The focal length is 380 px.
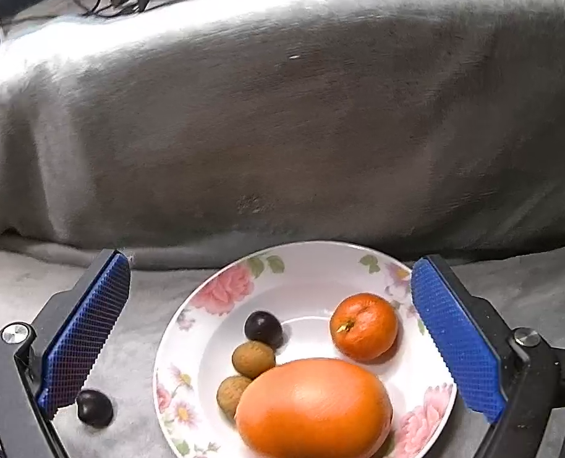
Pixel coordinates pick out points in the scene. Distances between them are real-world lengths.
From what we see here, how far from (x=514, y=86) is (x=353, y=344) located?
0.168 metres

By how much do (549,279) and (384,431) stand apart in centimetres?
16.8

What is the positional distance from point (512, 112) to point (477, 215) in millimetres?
79

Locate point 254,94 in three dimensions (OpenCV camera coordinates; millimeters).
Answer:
(-15, -72, 194)

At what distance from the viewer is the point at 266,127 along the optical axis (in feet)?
0.688

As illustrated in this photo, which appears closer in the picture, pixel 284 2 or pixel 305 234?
pixel 284 2

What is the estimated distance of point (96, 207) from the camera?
0.911 feet

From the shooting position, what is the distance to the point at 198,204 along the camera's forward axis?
26.9 cm

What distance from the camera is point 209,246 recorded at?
0.309 metres

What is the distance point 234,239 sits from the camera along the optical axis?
11.81 inches

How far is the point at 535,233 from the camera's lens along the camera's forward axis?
0.235 metres

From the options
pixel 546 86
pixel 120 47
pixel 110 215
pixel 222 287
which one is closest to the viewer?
pixel 546 86

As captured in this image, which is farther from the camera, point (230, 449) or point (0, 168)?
point (0, 168)

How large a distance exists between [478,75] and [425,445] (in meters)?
0.190

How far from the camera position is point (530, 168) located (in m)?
0.200

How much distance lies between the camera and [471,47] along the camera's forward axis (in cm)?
15.7

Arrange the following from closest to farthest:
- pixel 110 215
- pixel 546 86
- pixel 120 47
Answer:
pixel 546 86 → pixel 120 47 → pixel 110 215

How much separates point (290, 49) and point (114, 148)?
0.434 ft

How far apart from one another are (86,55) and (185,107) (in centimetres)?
7.7

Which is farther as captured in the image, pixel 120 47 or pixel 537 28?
pixel 120 47

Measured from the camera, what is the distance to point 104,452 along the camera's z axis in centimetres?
20.7

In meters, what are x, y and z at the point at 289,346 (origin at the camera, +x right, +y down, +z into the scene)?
(0.005, 0.079, 0.247)

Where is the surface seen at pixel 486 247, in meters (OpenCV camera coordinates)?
(0.149, 0.019, 0.253)
